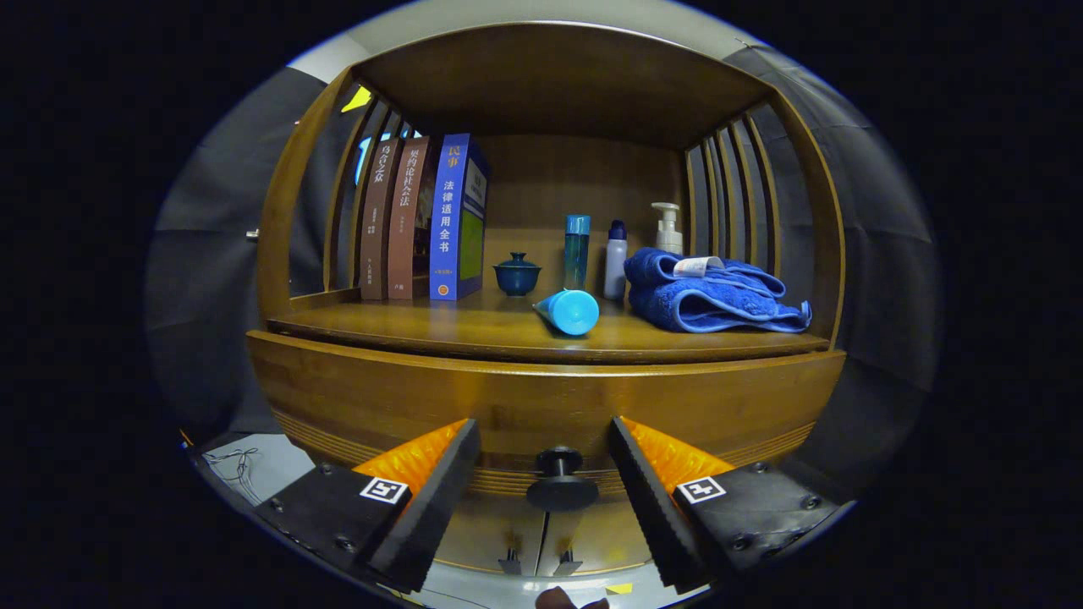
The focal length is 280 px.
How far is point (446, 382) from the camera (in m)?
0.13
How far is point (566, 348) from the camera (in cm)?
15.7
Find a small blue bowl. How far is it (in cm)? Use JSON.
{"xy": [517, 271], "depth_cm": 37.7}
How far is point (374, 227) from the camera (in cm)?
28.8
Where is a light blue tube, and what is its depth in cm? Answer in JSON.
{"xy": [565, 309], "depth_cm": 18.1}
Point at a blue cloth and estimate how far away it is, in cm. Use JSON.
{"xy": [720, 301], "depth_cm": 19.5}
